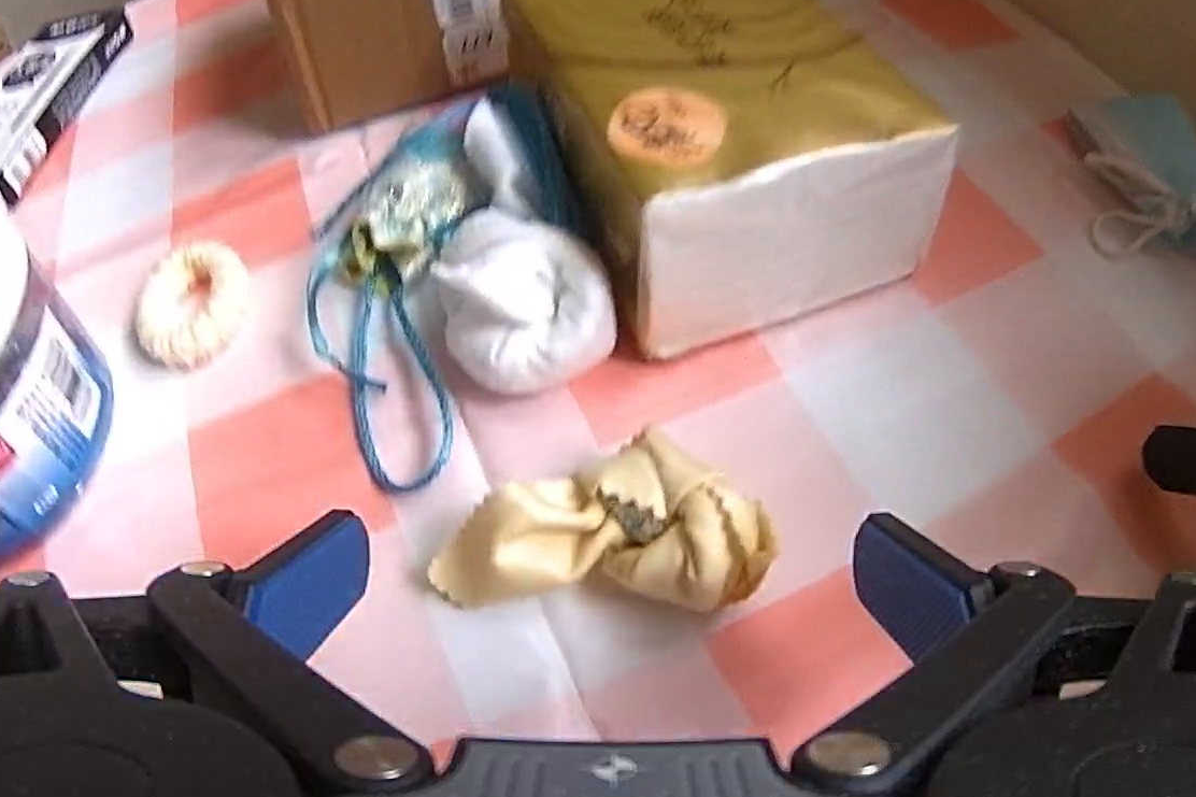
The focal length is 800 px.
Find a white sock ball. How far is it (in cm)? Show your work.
Position in the image: (526, 298)
Opposite edges: (504, 208), (544, 392)
Size in pixels = sqrt((544 - 504)^2 + (392 - 208)^2) = 188 px
True size ≈ 5.1 cm
Distance = focal length * true size / size in pixels = 800 * 5.1 / 188 = 21.7 cm
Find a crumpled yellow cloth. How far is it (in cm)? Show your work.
Position in the image: (612, 535)
Opposite edges: (465, 517), (772, 524)
Size in pixels = sqrt((772 - 465)^2 + (524 - 517)^2) = 307 px
True size ≈ 6.8 cm
Distance = focal length * true size / size in pixels = 800 * 6.8 / 307 = 17.7 cm
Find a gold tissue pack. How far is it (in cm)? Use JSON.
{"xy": [730, 115], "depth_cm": 20.0}
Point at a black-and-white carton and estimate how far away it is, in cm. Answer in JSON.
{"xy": [31, 104], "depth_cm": 31.5}
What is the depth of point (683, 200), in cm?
18.4
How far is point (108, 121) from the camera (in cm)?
33.3
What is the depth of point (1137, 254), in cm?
24.7
